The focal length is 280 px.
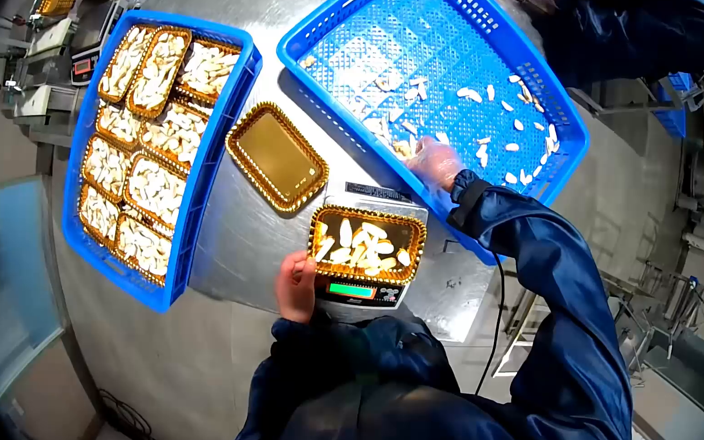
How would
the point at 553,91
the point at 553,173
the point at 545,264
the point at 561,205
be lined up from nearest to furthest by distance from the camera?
the point at 545,264, the point at 553,91, the point at 553,173, the point at 561,205

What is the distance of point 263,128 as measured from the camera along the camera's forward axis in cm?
47.6

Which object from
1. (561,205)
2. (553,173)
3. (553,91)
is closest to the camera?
(553,91)

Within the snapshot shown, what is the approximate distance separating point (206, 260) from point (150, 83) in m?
0.403

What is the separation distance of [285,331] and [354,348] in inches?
5.35

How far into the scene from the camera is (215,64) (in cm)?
44.2

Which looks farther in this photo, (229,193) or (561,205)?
(561,205)

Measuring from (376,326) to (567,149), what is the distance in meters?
0.618

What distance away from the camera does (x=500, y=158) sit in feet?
1.801

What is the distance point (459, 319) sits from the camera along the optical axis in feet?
2.123

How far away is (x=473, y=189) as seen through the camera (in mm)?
367

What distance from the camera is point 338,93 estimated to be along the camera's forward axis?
1.660 ft

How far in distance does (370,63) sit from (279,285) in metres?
0.444

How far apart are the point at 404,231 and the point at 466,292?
0.928 feet

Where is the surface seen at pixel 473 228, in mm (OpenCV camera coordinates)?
(166, 13, 356)

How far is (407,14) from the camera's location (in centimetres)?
46.7

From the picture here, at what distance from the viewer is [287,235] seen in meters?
0.563

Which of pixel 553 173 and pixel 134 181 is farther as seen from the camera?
pixel 553 173

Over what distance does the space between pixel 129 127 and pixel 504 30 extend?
0.830 meters

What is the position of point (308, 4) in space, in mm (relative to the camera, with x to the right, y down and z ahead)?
(-105, -460, 464)

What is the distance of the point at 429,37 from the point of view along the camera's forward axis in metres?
0.483

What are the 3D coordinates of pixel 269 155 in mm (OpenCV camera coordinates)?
(-151, -117, 487)
